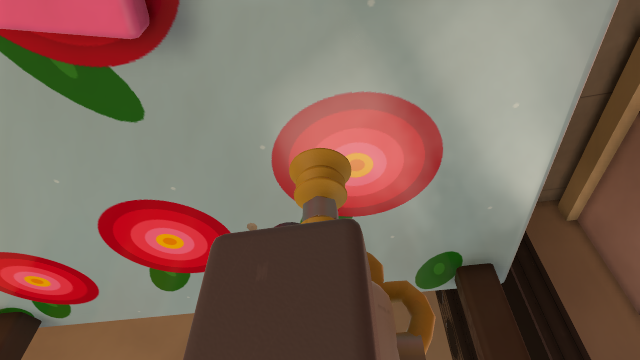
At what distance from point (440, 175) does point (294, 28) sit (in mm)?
221

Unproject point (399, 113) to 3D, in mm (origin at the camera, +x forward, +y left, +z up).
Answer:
(311, -73, 61)

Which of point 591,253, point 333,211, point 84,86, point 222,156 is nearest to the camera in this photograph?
point 333,211

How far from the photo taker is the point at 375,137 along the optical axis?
1.088 ft

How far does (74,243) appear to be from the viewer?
465 mm

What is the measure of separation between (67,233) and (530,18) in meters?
0.56

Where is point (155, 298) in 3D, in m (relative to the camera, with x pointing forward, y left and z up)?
(0.594, 0.290, -0.209)

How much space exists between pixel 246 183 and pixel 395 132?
0.563 feet

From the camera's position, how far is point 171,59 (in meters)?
0.27

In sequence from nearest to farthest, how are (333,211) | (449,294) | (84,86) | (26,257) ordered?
(333,211)
(84,86)
(26,257)
(449,294)

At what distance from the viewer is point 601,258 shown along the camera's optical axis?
1356mm

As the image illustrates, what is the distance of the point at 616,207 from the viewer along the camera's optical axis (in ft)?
4.05

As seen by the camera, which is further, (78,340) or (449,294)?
(78,340)

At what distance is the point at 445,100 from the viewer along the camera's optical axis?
0.988ft

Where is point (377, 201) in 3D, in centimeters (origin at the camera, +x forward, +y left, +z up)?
(40.3, -6.9, -2.6)

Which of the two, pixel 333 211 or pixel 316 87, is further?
pixel 316 87

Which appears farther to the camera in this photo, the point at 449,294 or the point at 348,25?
the point at 449,294

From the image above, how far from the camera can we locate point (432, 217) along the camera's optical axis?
16.81 inches

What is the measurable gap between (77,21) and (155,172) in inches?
6.87

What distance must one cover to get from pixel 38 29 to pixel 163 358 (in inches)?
61.94

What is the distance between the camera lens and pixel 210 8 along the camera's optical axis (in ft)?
0.80

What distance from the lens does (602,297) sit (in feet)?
4.14

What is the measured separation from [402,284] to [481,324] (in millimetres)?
444
